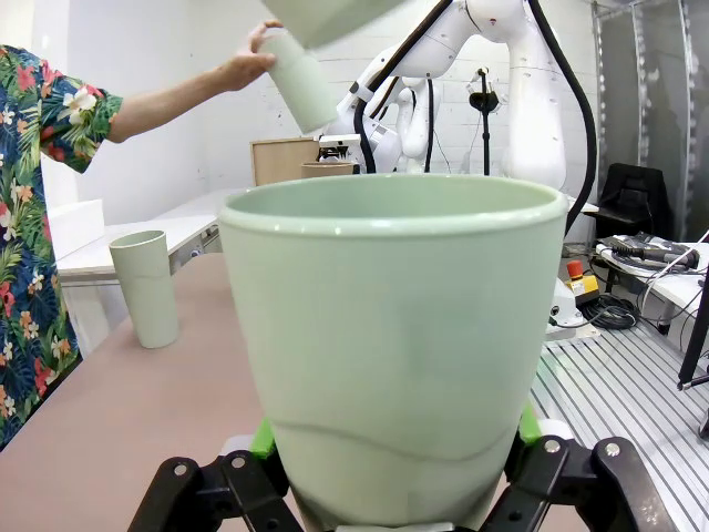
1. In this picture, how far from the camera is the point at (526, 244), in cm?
6.6 centimeters
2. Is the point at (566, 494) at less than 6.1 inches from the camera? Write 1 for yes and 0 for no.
1
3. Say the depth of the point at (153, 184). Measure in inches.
93.4 inches
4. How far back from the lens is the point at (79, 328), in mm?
1726 millimeters
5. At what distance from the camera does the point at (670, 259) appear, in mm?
842 millimeters
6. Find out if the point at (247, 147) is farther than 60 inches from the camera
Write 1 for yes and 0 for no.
1
